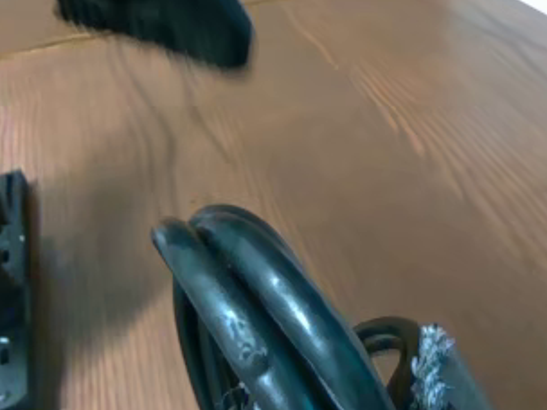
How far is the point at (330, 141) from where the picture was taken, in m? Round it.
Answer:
0.65 m
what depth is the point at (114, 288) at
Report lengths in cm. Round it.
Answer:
53 cm
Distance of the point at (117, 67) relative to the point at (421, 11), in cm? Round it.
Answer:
47 cm
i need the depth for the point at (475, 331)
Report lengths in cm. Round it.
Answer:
43 cm
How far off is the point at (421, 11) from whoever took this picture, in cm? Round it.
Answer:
90 cm
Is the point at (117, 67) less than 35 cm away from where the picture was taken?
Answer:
No
